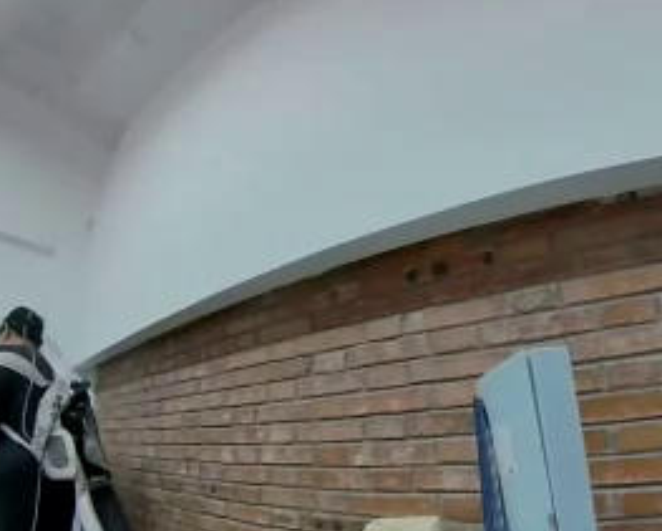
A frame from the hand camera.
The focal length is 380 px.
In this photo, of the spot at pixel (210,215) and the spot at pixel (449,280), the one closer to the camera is the spot at pixel (449,280).
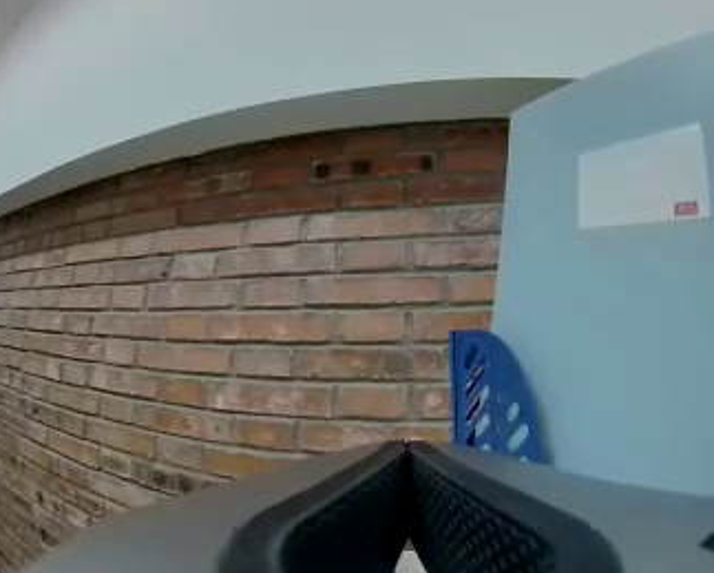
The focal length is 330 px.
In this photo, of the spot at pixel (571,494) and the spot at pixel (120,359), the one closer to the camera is the spot at pixel (571,494).
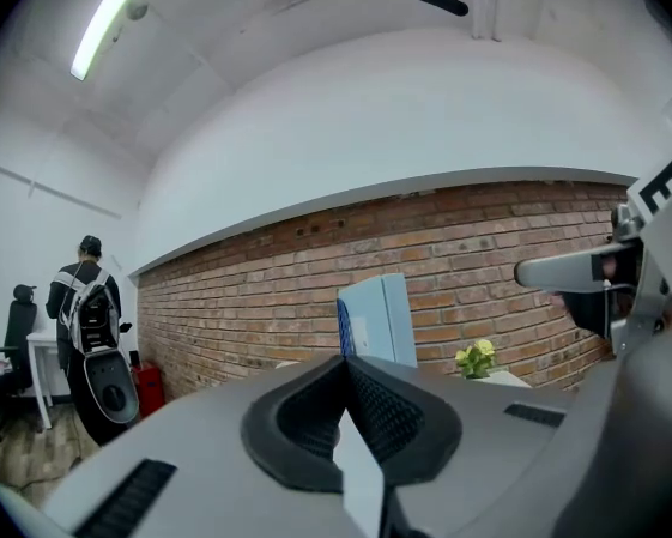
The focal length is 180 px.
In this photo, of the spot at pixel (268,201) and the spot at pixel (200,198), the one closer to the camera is the spot at pixel (268,201).
